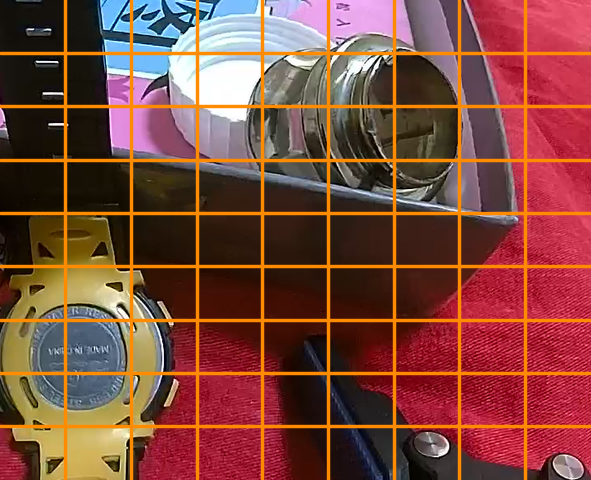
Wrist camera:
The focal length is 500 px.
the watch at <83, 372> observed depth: 0.094 m
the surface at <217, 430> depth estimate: 0.102 m
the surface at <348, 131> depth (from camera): 0.092 m
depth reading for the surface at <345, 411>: 0.093 m
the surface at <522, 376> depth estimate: 0.116 m
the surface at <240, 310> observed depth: 0.119 m
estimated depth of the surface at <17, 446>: 0.087 m
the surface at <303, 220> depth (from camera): 0.099 m
